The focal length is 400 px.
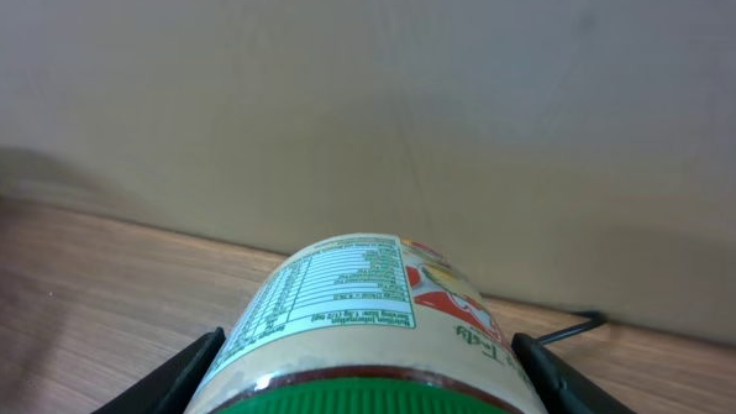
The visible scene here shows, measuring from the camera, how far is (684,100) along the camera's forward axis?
139 millimetres

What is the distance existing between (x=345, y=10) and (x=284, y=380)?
0.152 meters

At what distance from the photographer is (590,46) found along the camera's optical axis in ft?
0.457

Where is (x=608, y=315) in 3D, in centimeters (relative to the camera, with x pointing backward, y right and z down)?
(-25.9, 15.7, 7.1)

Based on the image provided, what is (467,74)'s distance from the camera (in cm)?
16.7

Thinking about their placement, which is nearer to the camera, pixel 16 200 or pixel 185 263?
pixel 185 263

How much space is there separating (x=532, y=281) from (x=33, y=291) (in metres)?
0.564

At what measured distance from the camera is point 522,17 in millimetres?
141

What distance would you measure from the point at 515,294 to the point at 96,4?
322 mm

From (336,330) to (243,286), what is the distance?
340 mm

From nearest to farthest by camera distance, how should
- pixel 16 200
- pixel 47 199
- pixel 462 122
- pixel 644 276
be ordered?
pixel 462 122 → pixel 644 276 → pixel 47 199 → pixel 16 200

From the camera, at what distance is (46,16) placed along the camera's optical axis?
0.843ft

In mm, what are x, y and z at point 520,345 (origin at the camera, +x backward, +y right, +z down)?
(-86, 33, 30)

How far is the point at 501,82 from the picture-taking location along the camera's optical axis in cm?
16.3

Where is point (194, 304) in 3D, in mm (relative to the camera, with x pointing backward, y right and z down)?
(-388, -169, 95)

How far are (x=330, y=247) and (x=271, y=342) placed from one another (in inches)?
1.31

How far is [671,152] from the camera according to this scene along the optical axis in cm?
15.6

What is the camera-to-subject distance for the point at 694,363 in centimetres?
23.4

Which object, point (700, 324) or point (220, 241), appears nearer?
point (700, 324)

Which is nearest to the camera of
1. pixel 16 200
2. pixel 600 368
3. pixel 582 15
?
pixel 582 15

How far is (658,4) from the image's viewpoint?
12.2cm

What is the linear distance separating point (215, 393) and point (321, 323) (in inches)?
0.79

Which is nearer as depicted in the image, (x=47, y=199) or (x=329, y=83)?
(x=329, y=83)
